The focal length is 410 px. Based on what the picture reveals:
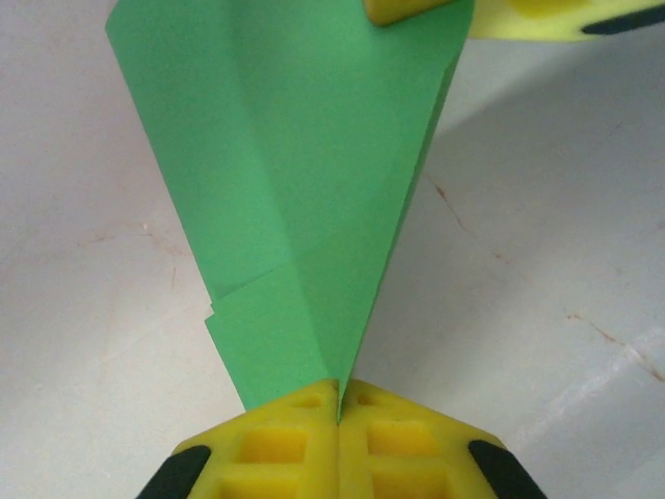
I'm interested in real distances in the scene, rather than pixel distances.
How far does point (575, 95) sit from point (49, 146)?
0.539ft

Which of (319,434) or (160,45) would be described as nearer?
(319,434)

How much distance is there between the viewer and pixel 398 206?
0.338ft

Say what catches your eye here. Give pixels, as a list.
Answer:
- folded green paper plane [301,187]

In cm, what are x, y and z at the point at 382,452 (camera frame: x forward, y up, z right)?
(7.2, -3.6, 0.9)

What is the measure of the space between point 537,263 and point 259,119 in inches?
3.46

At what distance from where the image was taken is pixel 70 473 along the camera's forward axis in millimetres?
130

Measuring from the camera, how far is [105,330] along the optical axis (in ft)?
0.43

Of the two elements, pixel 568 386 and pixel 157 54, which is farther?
pixel 157 54

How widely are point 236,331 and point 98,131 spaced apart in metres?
0.08

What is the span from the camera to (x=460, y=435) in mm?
66

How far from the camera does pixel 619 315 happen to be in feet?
0.35

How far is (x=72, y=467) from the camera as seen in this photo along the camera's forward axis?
0.13 meters

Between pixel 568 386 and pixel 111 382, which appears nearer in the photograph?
pixel 568 386

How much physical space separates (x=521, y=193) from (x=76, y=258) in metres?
0.14

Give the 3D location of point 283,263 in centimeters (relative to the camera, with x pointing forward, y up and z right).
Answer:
(11.6, -0.4, -1.4)

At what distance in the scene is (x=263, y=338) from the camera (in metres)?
0.12

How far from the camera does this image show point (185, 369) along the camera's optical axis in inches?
4.92
